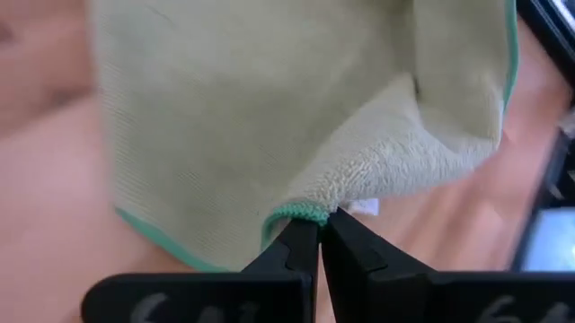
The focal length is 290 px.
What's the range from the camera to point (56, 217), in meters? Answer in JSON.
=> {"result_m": 0.142}
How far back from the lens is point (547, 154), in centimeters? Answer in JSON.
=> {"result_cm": 38.5}
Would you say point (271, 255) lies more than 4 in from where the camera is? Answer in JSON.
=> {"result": false}
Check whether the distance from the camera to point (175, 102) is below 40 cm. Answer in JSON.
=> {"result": true}
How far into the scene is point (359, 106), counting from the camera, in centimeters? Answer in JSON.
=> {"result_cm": 23.7}
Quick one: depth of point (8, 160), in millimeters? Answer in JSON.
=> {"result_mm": 140}
